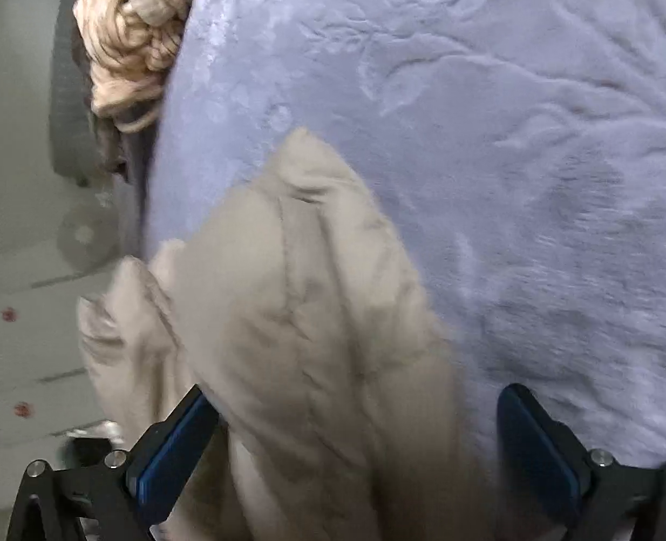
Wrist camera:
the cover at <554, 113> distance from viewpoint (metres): 0.066
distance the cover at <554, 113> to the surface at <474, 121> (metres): 0.026
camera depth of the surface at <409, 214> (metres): 0.113
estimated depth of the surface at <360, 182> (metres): 0.127
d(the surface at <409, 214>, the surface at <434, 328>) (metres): 0.040
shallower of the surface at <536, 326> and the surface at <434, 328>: surface at <536, 326>
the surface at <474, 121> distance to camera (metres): 0.086
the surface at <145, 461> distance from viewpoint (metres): 0.066
